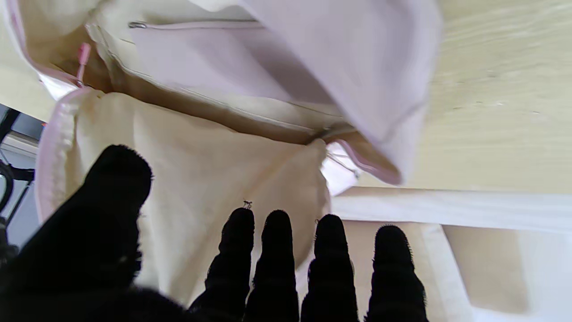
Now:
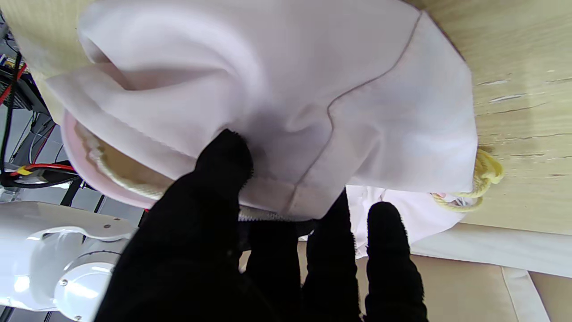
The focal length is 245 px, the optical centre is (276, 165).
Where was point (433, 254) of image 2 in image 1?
[364, 218]
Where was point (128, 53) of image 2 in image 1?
out of view
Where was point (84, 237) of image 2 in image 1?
out of view
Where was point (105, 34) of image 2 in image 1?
out of view
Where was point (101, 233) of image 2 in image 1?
out of view
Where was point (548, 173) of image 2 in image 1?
[453, 109]
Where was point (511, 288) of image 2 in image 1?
[427, 241]
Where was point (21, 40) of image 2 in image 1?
out of view
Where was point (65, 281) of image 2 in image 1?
out of view
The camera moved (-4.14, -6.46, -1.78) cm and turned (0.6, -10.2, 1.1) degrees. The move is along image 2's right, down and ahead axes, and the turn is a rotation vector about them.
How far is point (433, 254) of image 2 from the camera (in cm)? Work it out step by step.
Same point in image 1: (364, 218)
Lens distortion: small
Corrected for the turn = (364, 218) rotated by (-0.6, 10.2, -1.1) degrees = (419, 223)
Disparity in y = 223 - 254 = -31 px
Pixels from centre = 223 - 165 = 58 px
Depth = (focal length * move down - pixels from centre * move ahead) / disparity = (245 * (-6.46) - 58 * (-1.78)) / (-31) = (-1582.7 - (-103.24)) / (-31) = -1479.46 / (-31) = 47.7 cm
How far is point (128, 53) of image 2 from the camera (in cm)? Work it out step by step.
Same point in image 1: out of view, so can't triangulate
Depth by eye ≈ 12.6 cm
